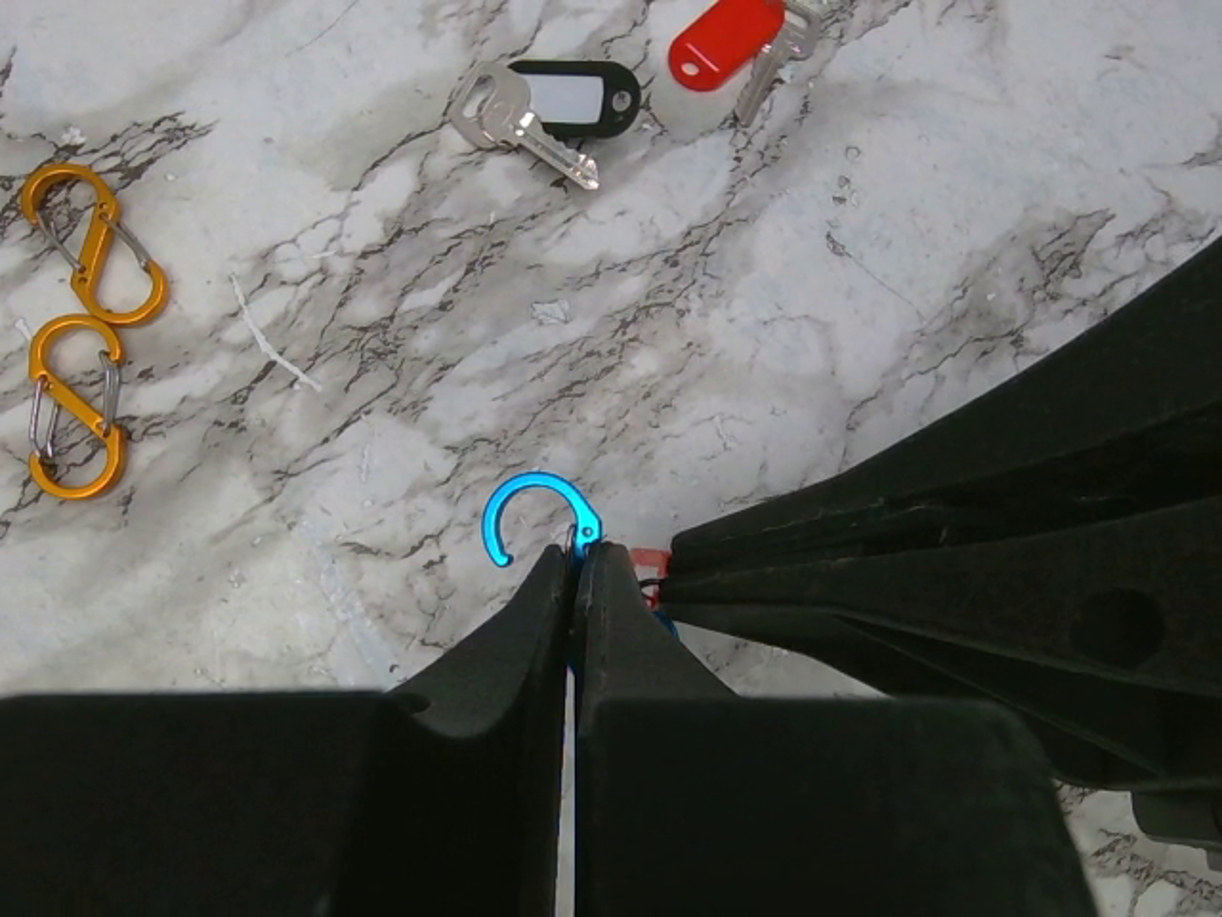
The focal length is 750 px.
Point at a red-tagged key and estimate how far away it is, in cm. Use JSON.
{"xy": [732, 33], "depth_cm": 25.2}
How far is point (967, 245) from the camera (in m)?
0.259
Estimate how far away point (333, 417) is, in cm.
21.6
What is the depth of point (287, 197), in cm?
22.3
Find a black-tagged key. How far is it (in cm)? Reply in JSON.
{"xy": [583, 100], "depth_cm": 22.8}
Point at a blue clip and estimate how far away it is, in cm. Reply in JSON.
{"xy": [587, 533], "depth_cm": 14.5}
